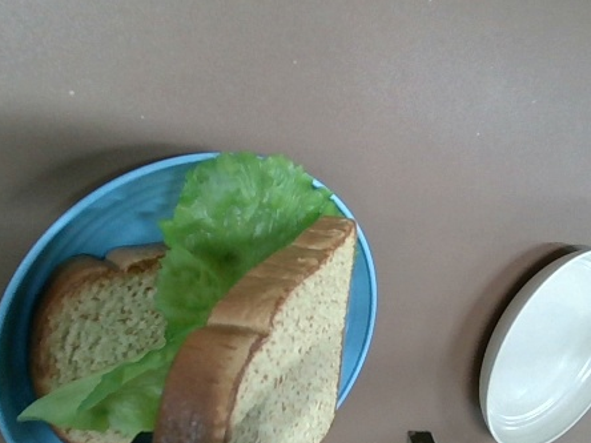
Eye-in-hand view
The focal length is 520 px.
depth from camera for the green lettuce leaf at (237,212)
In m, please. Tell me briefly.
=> Its depth is about 0.241 m.
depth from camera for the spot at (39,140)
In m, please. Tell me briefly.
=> Its depth is about 0.226 m.
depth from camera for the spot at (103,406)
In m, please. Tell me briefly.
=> Its depth is about 0.242 m.
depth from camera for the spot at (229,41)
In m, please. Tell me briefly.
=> Its depth is about 0.253 m.
